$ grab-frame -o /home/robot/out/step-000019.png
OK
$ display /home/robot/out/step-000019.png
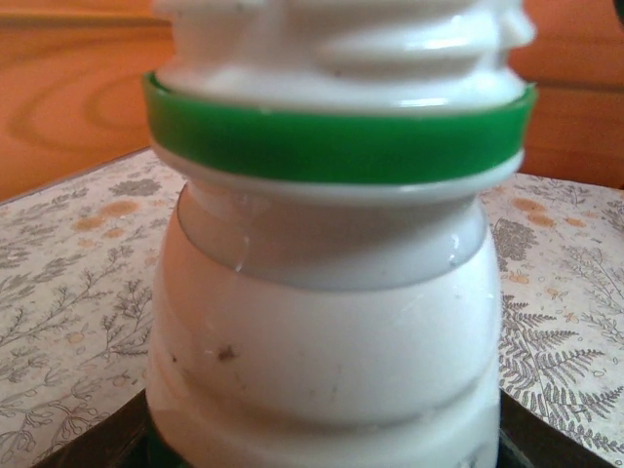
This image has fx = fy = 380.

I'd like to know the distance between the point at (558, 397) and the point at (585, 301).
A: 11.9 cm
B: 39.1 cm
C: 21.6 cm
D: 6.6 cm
A
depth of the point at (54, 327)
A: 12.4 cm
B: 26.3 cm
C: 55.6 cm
B
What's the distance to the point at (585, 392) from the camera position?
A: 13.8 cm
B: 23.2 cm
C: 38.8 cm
B
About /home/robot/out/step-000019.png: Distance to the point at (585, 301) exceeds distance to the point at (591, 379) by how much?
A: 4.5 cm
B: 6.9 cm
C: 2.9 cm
B
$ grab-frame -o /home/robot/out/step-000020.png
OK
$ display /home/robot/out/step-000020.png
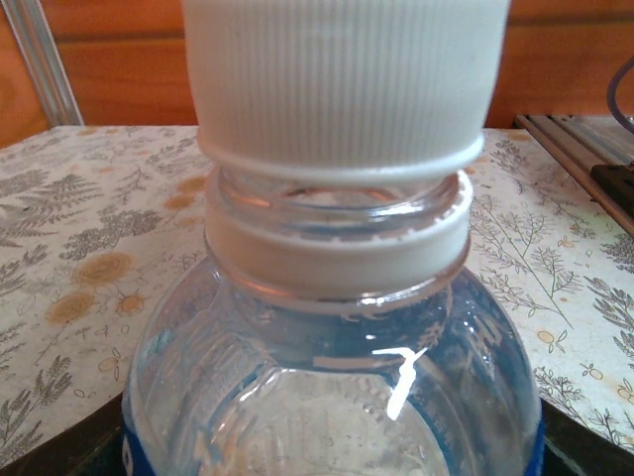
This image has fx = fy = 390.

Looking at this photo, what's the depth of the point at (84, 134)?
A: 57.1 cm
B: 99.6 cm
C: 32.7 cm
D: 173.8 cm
A
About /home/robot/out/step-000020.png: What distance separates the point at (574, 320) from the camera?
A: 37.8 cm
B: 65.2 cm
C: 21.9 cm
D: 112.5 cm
C
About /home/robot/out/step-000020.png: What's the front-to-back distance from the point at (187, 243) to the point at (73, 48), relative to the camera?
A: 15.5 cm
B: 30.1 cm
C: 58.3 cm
B
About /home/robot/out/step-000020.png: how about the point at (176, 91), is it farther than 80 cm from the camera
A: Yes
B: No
B
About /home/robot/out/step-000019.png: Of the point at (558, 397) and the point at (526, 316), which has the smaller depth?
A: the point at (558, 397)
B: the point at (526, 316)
A
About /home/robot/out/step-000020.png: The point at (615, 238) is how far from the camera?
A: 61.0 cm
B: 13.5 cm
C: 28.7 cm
C
